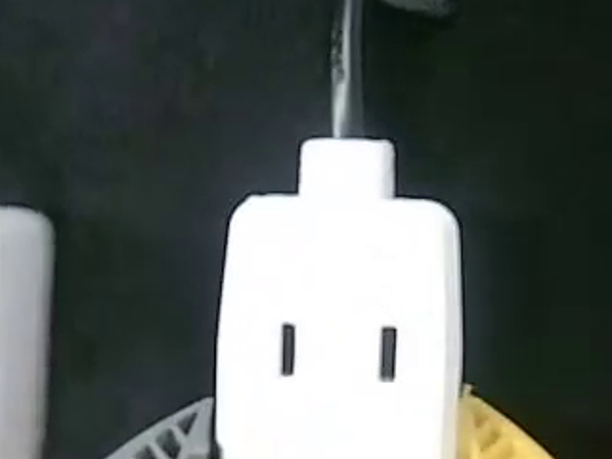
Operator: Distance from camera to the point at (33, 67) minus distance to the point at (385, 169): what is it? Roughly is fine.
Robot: 2 cm
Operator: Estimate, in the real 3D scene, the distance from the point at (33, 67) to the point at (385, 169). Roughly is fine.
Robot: 6 cm
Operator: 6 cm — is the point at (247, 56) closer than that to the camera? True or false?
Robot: False
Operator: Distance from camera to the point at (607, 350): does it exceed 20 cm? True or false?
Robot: False
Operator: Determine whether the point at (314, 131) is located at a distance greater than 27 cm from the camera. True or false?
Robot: False
